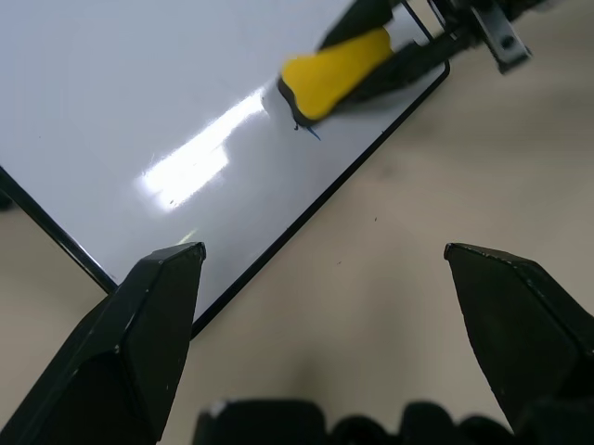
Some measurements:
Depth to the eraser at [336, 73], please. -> 19.9 cm.
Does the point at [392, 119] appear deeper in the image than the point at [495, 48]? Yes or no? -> Yes.
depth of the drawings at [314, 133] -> 21.0 cm.
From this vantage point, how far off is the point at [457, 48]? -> 18.5 cm.
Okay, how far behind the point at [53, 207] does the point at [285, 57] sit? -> 6.6 cm.
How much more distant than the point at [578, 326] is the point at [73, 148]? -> 9.3 cm.
